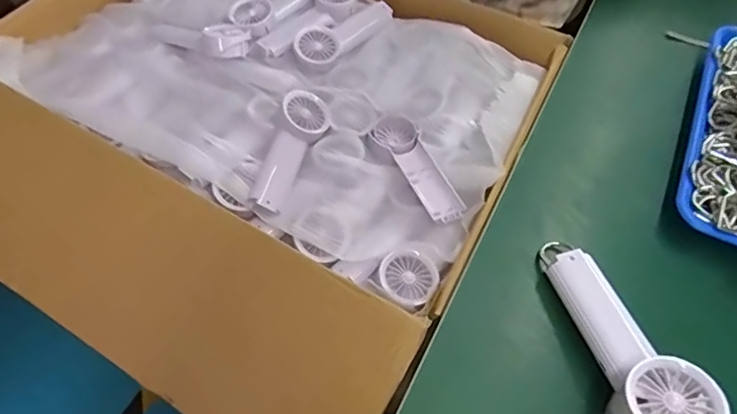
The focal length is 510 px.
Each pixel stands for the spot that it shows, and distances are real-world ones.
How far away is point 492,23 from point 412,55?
0.12m

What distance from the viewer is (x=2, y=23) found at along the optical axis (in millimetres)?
683

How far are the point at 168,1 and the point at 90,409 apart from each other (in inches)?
33.90

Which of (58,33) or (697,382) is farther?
(58,33)

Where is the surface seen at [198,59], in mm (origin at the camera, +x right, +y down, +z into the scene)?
(-228, -199, 688)

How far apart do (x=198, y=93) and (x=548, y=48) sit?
46.9 centimetres

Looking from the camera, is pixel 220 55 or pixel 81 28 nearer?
pixel 220 55

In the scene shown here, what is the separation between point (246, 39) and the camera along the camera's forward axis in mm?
700

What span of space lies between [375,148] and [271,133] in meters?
0.13

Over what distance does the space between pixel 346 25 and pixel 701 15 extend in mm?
528

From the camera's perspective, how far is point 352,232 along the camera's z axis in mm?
579

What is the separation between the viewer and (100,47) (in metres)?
0.73

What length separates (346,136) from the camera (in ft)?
2.10

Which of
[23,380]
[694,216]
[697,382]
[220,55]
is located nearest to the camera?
[697,382]

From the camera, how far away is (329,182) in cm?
61.3

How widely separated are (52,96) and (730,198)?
0.81 meters

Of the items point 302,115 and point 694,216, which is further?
point 302,115

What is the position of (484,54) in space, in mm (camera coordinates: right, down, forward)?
(162, -213, 725)

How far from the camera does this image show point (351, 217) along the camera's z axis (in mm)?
591

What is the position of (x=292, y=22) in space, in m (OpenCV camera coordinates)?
(-0.110, -0.269, 0.751)

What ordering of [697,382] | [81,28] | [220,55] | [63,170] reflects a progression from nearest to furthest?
[697,382]
[63,170]
[220,55]
[81,28]

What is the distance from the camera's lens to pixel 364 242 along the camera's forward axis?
0.57 metres

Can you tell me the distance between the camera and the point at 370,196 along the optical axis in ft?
1.99
